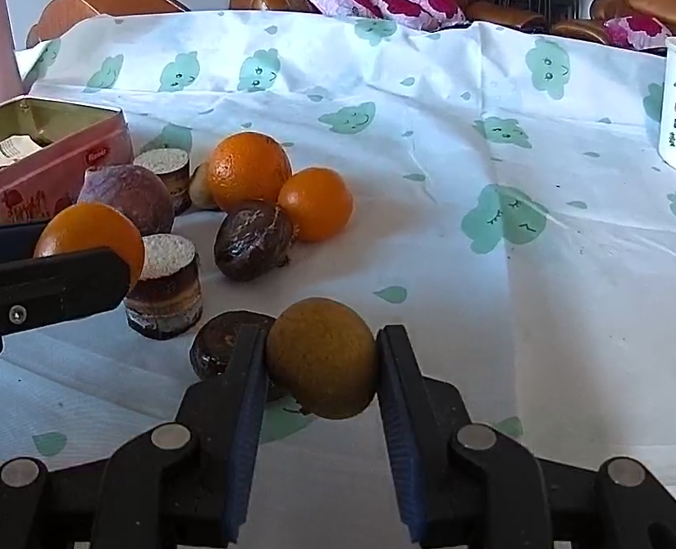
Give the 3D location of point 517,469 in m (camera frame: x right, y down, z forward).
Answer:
(0.029, 0.032, 0.074)

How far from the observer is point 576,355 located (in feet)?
0.589

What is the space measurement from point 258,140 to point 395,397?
0.185 m

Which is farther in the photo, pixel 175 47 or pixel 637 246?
pixel 175 47

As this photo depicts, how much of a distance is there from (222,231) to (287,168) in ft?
0.186

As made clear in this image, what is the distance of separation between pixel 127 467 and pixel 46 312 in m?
0.063

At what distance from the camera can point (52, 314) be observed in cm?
11.5

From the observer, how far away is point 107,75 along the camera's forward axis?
0.489 m

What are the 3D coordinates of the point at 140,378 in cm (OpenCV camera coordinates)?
(-7.2, 4.0, 17.4)

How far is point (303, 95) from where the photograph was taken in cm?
43.8

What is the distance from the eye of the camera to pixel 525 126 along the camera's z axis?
0.380 metres

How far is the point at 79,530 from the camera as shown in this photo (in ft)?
0.213

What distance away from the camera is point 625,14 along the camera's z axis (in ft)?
9.717

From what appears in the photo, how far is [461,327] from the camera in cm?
19.5

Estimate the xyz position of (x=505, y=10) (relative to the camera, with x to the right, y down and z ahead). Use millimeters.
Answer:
(1266, -1903, 3193)

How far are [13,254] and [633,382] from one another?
22.6 centimetres

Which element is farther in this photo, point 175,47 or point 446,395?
point 175,47

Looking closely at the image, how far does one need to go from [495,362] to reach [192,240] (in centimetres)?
15.8

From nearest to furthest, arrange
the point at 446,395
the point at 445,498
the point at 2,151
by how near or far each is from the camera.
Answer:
the point at 445,498, the point at 446,395, the point at 2,151

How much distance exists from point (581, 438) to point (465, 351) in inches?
2.18

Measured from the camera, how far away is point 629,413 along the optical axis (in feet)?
0.512

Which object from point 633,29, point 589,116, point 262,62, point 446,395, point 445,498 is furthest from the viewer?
point 633,29

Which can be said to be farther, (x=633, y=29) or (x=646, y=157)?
(x=633, y=29)
